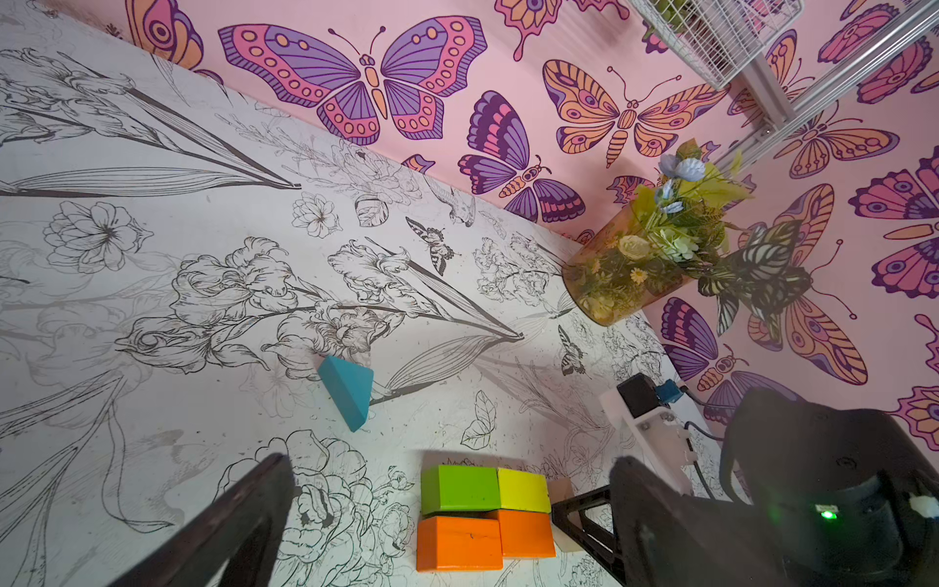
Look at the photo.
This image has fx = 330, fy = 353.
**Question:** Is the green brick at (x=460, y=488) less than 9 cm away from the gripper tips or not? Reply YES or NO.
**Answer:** NO

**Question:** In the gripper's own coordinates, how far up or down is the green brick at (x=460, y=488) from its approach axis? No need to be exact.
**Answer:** down by 17 cm

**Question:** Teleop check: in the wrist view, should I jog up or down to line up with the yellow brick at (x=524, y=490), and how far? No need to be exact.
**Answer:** down by 20 cm

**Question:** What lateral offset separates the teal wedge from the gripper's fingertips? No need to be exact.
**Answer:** left by 8 cm

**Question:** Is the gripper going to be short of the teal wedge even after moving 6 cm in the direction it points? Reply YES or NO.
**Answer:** YES

